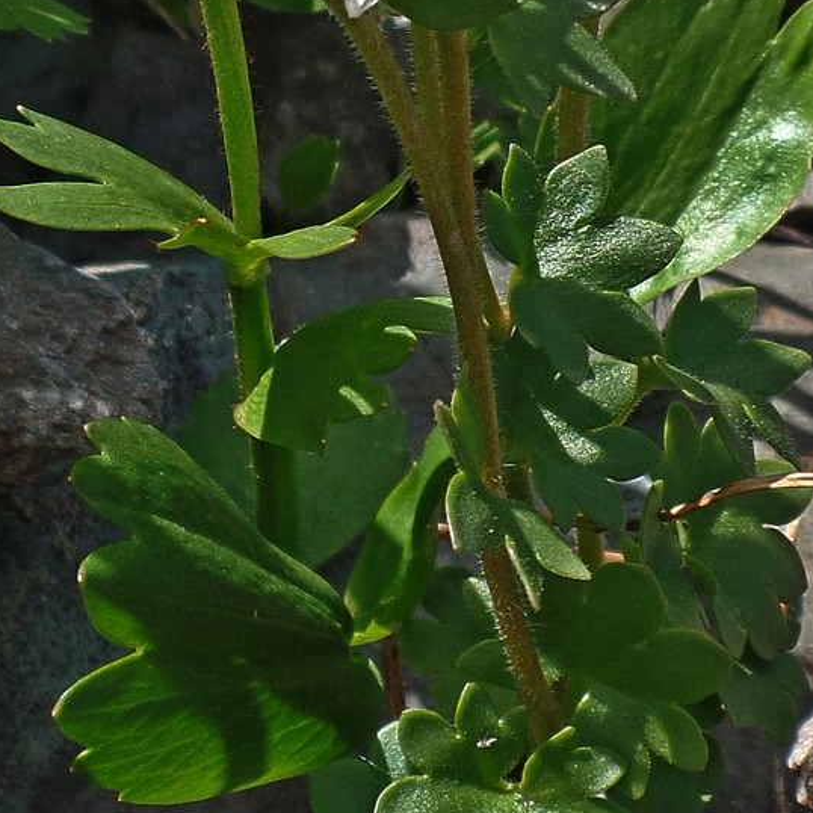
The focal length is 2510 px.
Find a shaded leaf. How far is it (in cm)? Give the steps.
Pixel: (204, 638)
Edge pixels: (114, 425), (263, 780)
Apparent size = √((263 - 114)² + (780 - 425)²) = 385 px
True size ≈ 2.3 cm
Distance from the camera = focal length × true size / apparent size = 2510 × 2.3 / 385 = 15.0 cm
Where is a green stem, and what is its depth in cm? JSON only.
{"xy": [241, 197], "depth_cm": 15.2}
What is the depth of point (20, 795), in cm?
17.3
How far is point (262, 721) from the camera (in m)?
0.15
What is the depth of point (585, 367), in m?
0.14
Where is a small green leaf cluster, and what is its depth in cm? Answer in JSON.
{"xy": [623, 600], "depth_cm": 14.2}
